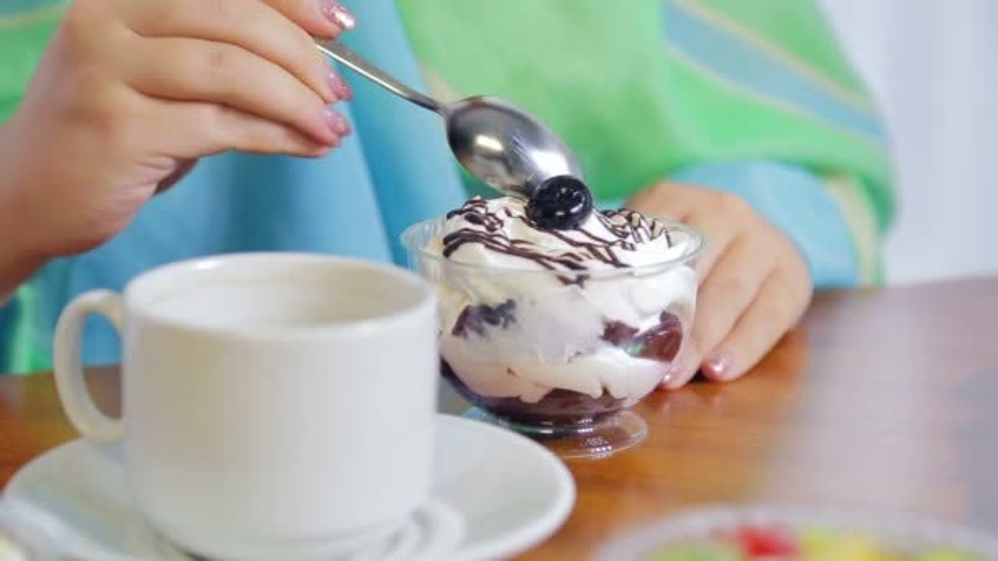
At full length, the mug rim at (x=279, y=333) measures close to 77 millimetres.
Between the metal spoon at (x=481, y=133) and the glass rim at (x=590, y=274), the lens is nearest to the glass rim.
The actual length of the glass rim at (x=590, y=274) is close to 92 millimetres.
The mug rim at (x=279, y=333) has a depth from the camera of 471 millimetres.
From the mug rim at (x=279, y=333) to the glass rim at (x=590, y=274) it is 131 millimetres.
